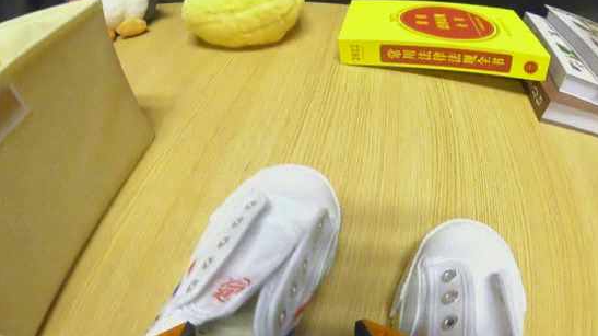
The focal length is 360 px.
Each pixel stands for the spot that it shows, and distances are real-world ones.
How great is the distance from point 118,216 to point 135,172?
5.7cm

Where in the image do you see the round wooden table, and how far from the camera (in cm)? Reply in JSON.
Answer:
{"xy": [435, 138], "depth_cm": 33.5}

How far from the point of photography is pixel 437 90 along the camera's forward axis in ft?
1.273

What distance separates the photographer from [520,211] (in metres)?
0.271

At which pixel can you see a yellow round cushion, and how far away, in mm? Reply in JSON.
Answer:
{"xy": [244, 4], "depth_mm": 396}

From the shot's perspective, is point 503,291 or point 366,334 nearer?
point 366,334

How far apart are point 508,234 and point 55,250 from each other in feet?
1.195

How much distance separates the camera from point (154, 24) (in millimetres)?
558

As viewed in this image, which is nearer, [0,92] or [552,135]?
[0,92]

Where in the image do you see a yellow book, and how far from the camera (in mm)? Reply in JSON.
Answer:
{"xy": [440, 39], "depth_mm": 379}

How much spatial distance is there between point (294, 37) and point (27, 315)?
48.8 cm

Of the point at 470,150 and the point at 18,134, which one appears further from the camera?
the point at 470,150

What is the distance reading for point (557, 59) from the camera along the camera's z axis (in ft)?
1.132

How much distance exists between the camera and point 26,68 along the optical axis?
168mm

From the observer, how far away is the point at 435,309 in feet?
0.583

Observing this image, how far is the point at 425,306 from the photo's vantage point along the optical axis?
18.2 centimetres

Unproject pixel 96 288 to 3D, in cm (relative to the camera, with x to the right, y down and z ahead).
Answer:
(-15.8, 10.7, 23.5)

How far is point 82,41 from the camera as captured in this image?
0.213 m

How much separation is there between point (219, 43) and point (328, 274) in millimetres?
362

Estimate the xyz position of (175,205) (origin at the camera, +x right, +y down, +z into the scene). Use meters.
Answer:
(-0.106, 0.036, 0.293)
